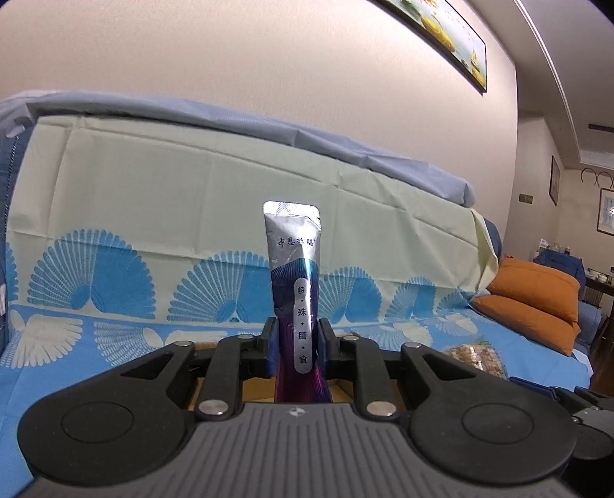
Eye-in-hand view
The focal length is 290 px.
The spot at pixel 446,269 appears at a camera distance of 96.2 centimeters.
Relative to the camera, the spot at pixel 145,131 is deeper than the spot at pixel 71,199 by 7.2 centimeters.
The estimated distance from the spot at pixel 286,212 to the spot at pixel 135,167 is 43.0 centimeters.
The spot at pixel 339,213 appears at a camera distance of 70.7 centimeters.
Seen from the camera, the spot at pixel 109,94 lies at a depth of 41.8 centimeters.
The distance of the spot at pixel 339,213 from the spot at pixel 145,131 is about 49.1 centimeters.
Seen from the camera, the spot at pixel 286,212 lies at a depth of 18.7 centimeters.
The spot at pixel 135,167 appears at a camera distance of 45.9 centimeters.
